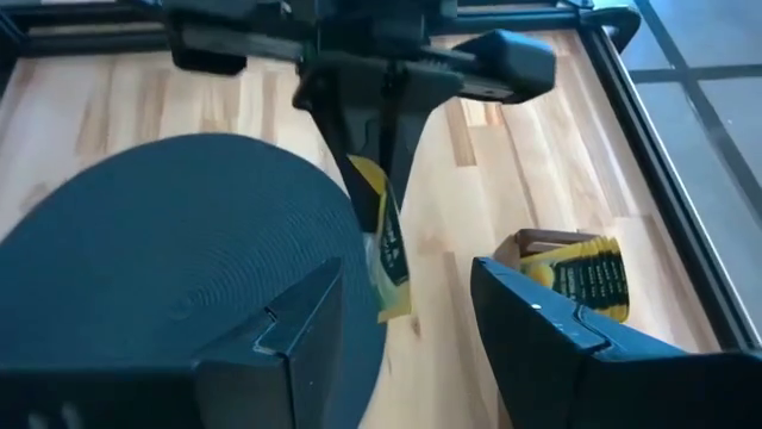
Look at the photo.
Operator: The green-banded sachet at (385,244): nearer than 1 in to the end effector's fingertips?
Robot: no
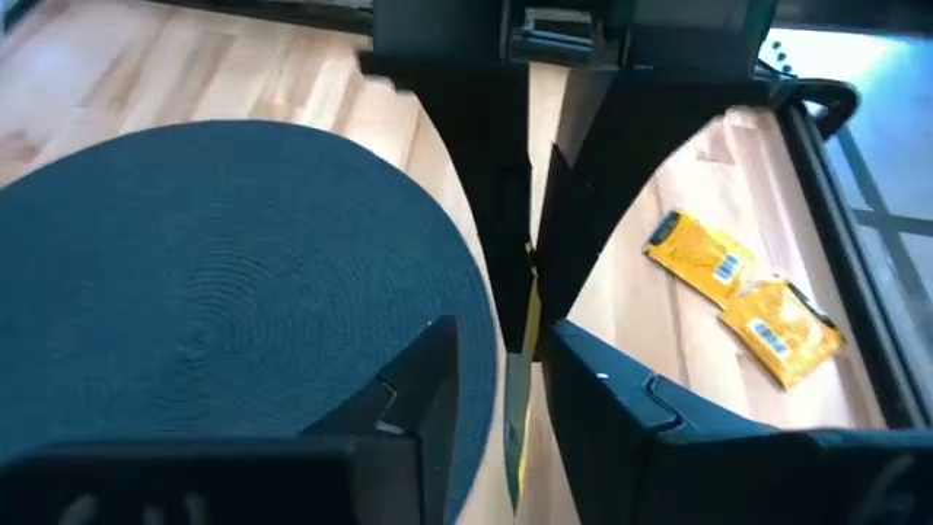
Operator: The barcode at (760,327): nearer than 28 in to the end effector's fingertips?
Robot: yes
